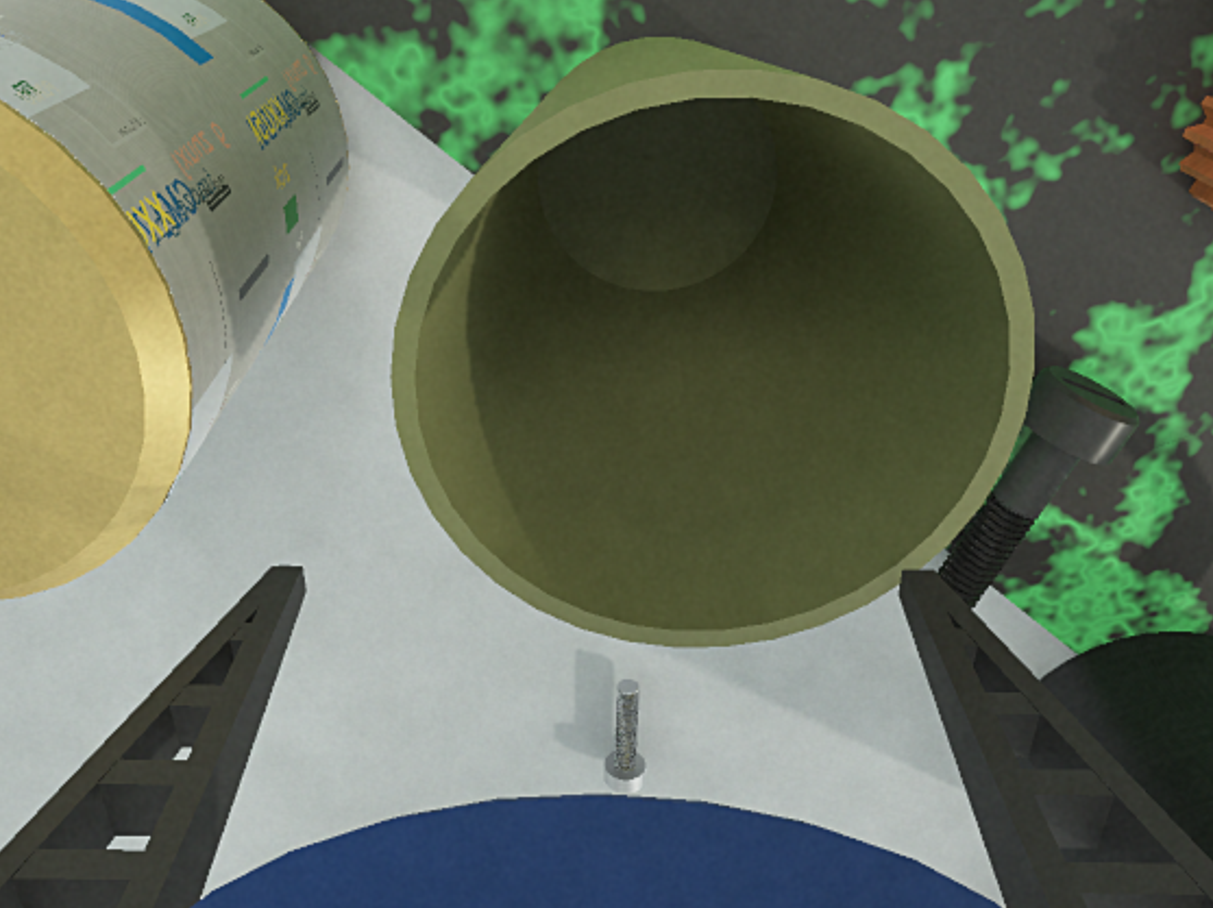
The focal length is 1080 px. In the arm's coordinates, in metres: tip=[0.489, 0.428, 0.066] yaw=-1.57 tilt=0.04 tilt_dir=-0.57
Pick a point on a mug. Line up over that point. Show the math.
Mug: at (1183, 739)
Spot straight below the gripper: (592, 322)
Offset right in the image ~ 0.138 m
Offset up in the image ~ -0.101 m
Image right, in the arm's axes = (cos(yaw), sin(yaw)) = (cos(-1.57), sin(-1.57)) = (0.001, -1.000)
Image up, in the arm's axes = (-sin(yaw), cos(yaw)) = (1.000, 0.001)
Move = offset right * image right + offset up * image up = 0.138 * (0.001, -1.000) + (-0.101) * (1.000, 0.001) = (-0.101, -0.138) m
New position = tip + move = (0.489, 0.428) + (-0.101, -0.138) = (0.388, 0.290) m
Distance to move = sqrt((-0.101)**2 + (-0.138)**2) = 0.171 m
Already lined up (within 0.02 m)? 0.171 >= 0.02, so no
